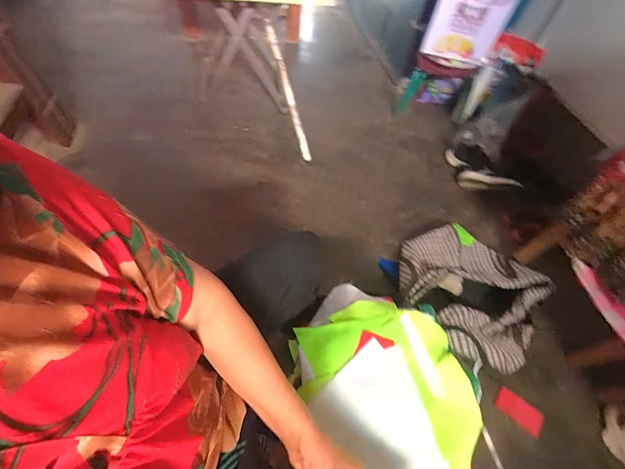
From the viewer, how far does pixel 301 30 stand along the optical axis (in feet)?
6.151

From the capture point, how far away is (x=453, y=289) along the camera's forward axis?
102.2 centimetres

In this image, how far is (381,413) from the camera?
1.704ft

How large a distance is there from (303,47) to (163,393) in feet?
6.014

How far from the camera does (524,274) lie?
99.1 cm

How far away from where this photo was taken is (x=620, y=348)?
0.830m

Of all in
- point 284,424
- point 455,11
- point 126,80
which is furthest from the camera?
point 126,80

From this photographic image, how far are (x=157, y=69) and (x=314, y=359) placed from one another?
1839 mm

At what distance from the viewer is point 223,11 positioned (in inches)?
43.69

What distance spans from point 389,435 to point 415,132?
1.442 meters

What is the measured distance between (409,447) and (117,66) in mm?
2120

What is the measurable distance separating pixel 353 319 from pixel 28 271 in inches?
20.69

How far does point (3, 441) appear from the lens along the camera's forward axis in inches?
5.86

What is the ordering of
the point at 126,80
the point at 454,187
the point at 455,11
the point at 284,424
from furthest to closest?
the point at 126,80
the point at 454,187
the point at 455,11
the point at 284,424

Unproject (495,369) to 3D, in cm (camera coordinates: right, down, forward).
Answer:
(54.2, 40.0, 87.0)

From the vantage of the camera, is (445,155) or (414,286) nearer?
(414,286)

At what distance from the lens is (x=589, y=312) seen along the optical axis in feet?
2.886

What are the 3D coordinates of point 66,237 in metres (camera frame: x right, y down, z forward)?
(-0.167, 0.002, 0.200)

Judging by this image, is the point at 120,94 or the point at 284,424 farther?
the point at 120,94

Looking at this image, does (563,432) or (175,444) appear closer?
(175,444)

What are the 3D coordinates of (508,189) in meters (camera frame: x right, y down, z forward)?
(0.806, -0.184, 1.207)

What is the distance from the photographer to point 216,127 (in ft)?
4.279

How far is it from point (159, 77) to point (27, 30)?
0.626 meters
